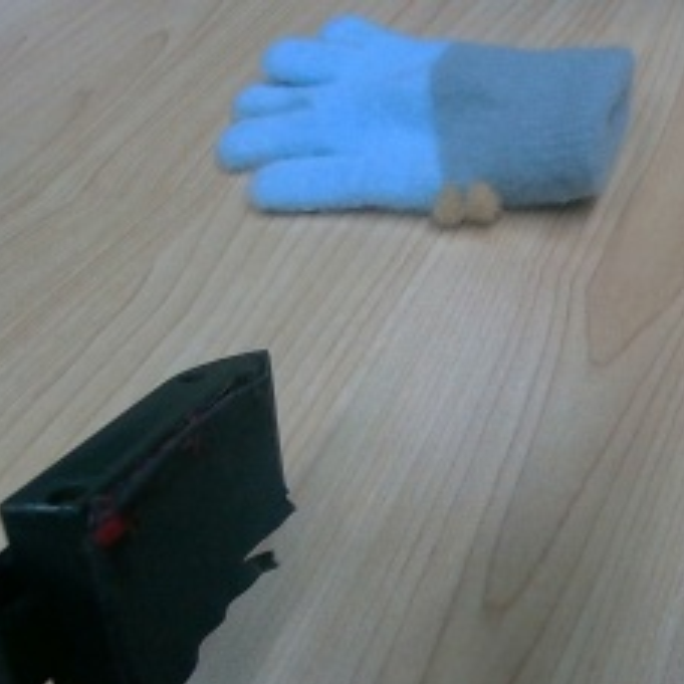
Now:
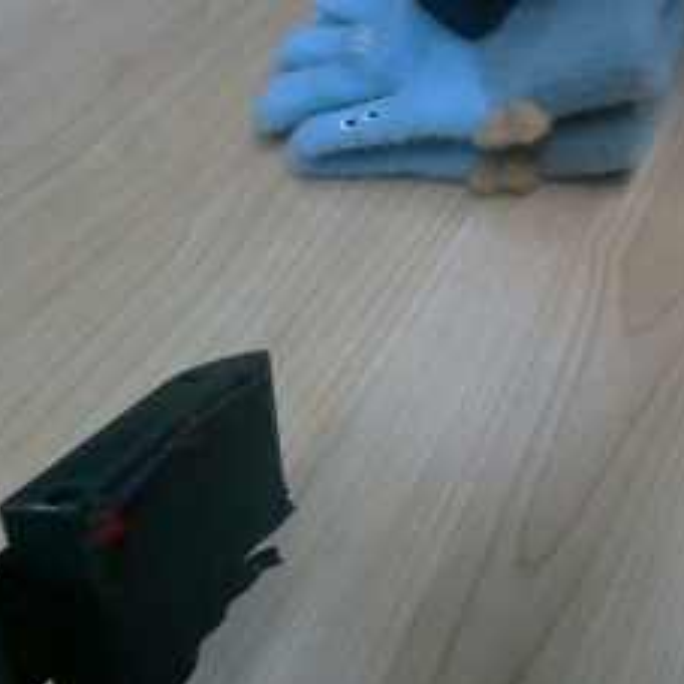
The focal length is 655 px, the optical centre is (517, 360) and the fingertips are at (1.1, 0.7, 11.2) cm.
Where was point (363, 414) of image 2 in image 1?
[333, 449]
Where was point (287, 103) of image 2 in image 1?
[247, 150]
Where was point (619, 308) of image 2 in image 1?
[583, 341]
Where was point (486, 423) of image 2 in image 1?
[451, 461]
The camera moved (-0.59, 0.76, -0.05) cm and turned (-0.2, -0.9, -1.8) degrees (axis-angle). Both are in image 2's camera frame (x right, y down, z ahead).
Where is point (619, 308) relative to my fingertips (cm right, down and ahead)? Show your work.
Match in image 1: (583, 341)
Lens distortion: small
Corrected for the turn = (583, 341) rotated by (0.2, 0.9, 1.8) degrees = (594, 341)
Disparity in y = 341 - 308 = 33 px
Pixels from centre = 341 - 360 = -19 px
Depth = (focal length * move down - pixels from centre * move ahead) / disparity = (655 * 0.76 - (-19) * (-0.05)) / 33 = (497.8 - 0.95) / 33 = 496.85 / 33 = 15.1 cm
Right of the camera = (x - centre x) * depth / focal length = (619 - 517) * 15.1 / 655 = 2.4 cm
Down from the camera = (y - centre y) * depth / focal length = (308 - 360) * 15.1 / 655 = -1.2 cm
From the fingertips = (right, down, depth) - fingertips = (2.4, -1.2, 15.1) - (1.1, 0.7, 11.2) = (1.3, -1.9, 3.9) cm
Between the fingers? no
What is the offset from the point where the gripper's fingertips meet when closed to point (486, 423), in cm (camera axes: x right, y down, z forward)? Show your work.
Match in image 1: (451, 461)
Lens distortion: small
Corrected for the turn = (451, 461) rotated by (0.2, 0.9, 1.8) degrees = (458, 457)
Disparity in y = 457 - 423 = 34 px
Pixels from centre = 457 - 360 = 97 px
Depth = (focal length * move down - pixels from centre * move ahead) / disparity = (655 * 0.76 - 97 * (-0.05)) / 34 = (497.8 - (-4.85)) / 34 = 502.65 / 34 = 14.8 cm
Right of the camera = (x - centre x) * depth / focal length = (486 - 517) * 14.8 / 655 = -0.7 cm
Down from the camera = (y - centre y) * depth / focal length = (423 - 360) * 14.8 / 655 = 1.4 cm
From the fingertips = (right, down, depth) - fingertips = (-0.7, 1.4, 14.8) - (1.1, 0.7, 11.2) = (-1.8, 0.7, 3.6) cm
Between the fingers? no
